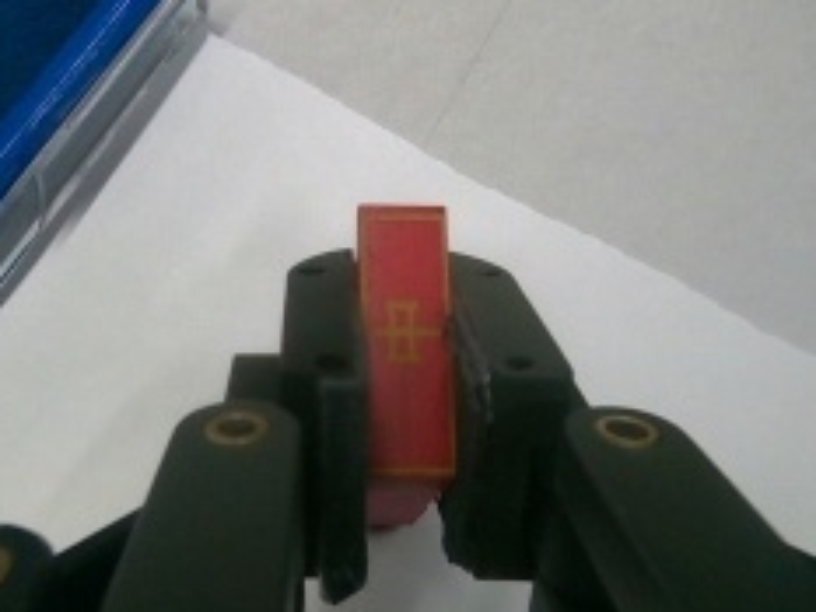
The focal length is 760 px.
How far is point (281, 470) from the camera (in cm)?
7.3
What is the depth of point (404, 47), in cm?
15.0
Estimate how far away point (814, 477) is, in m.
0.128
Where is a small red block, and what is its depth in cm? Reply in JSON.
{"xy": [404, 344], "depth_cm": 10.1}
